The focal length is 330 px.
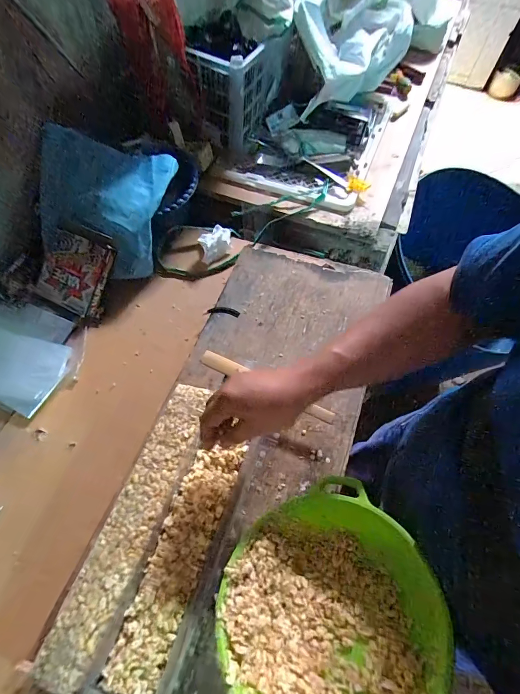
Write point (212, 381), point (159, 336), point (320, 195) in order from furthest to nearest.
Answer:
point (320, 195), point (159, 336), point (212, 381)

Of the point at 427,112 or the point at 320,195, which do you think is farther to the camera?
the point at 427,112

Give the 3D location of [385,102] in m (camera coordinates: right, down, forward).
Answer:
(0.345, -0.669, 0.938)

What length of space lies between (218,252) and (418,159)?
24.99 inches

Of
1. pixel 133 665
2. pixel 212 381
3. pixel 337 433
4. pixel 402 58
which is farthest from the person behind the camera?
pixel 402 58

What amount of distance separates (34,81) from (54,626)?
810 millimetres

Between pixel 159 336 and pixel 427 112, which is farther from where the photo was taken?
pixel 427 112

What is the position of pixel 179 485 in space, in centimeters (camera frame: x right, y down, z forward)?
(-10.8, 18.5, 44.2)

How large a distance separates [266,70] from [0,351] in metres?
0.79

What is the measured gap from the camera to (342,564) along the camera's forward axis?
1.278 feet

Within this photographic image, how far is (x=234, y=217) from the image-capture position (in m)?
0.79

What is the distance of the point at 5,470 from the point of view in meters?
0.52

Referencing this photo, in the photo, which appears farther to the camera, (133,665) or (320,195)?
(320,195)

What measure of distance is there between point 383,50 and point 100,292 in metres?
0.91

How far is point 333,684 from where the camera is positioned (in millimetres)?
320

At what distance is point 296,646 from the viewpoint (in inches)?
13.39

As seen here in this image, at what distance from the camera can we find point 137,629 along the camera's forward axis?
36.9 cm

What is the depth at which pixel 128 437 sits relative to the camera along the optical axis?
1.825 feet

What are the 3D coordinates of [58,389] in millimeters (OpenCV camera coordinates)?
(-351, 74, 585)

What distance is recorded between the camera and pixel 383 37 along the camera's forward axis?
2.808ft

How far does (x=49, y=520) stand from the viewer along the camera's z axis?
1.594ft

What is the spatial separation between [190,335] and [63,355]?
0.23m

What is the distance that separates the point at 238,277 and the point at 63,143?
39.4 centimetres
